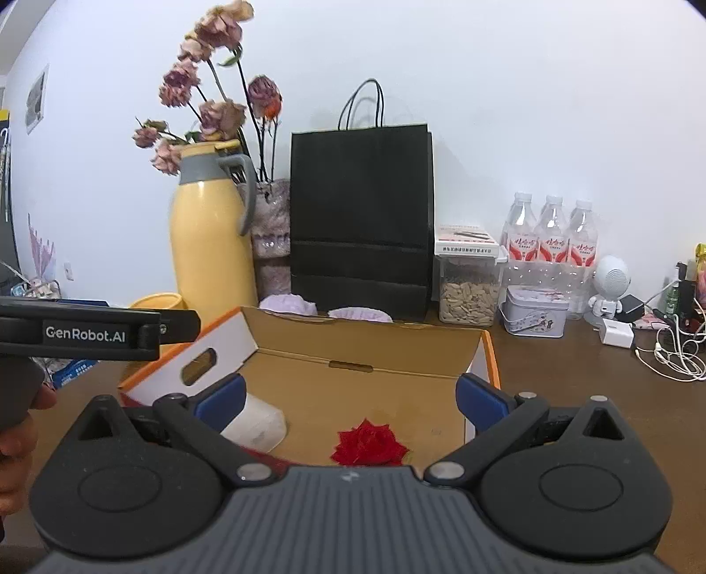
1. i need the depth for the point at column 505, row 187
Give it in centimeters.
Approximately 54.8cm.
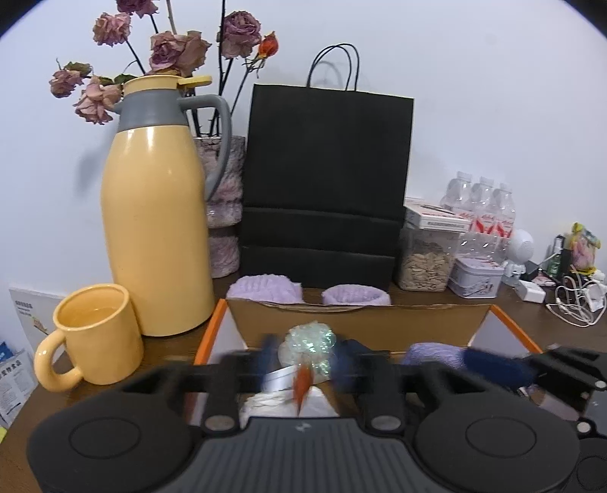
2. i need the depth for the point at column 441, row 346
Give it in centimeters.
Approximately 23.2cm.
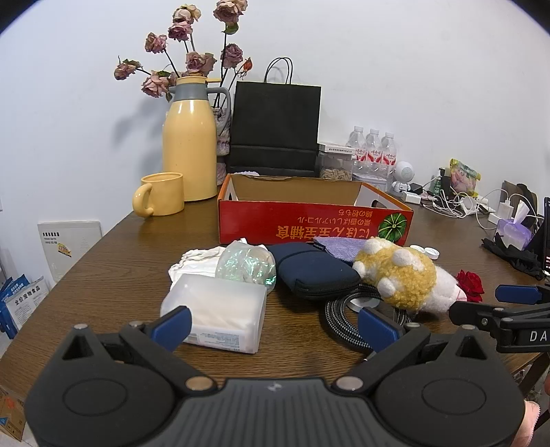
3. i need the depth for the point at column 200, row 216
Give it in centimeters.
Approximately 50.2cm.
